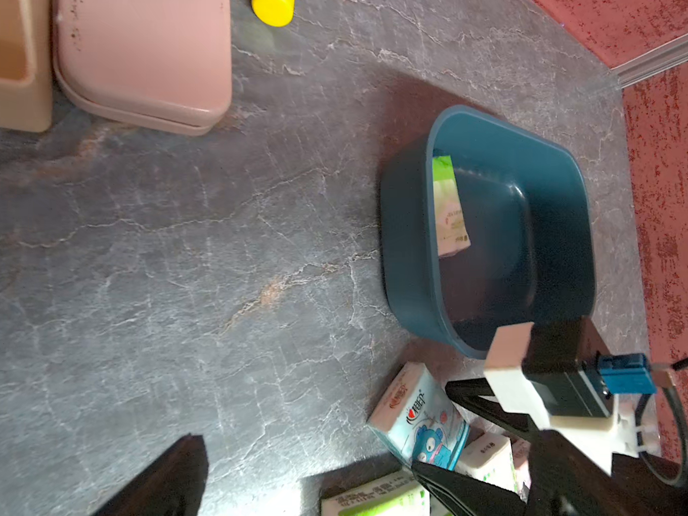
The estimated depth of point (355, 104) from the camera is 26.4 cm.
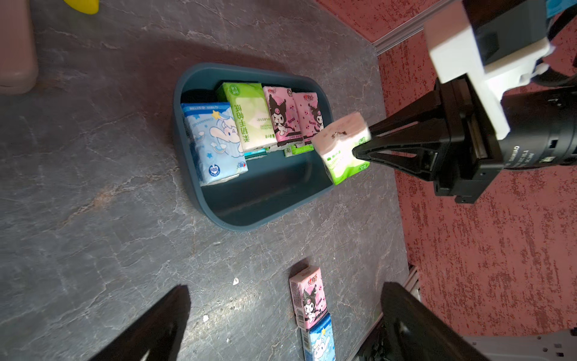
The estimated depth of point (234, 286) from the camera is 26.3 cm.
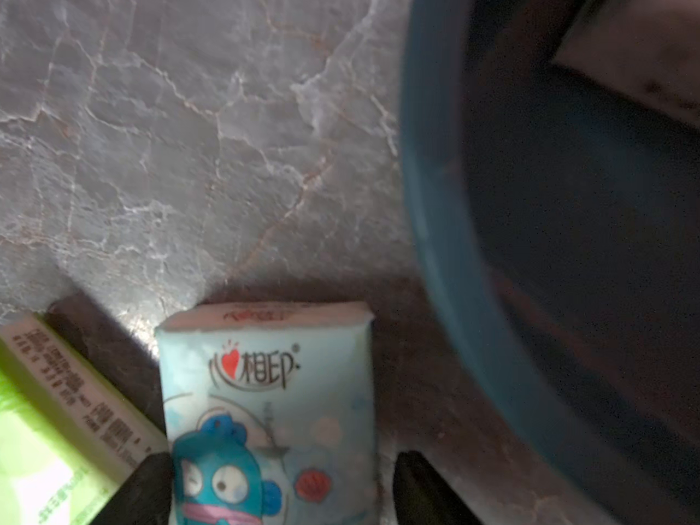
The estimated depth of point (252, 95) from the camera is 10.2 cm.
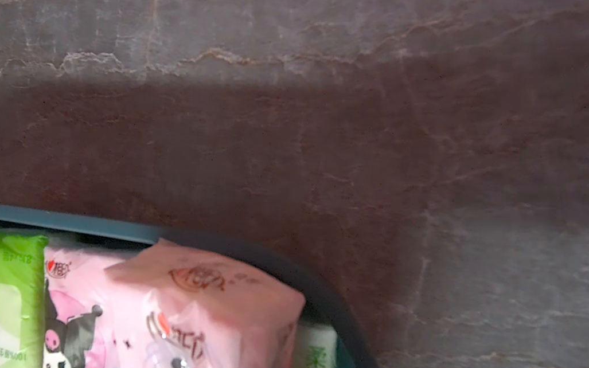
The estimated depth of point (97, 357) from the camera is 12.3 cm.
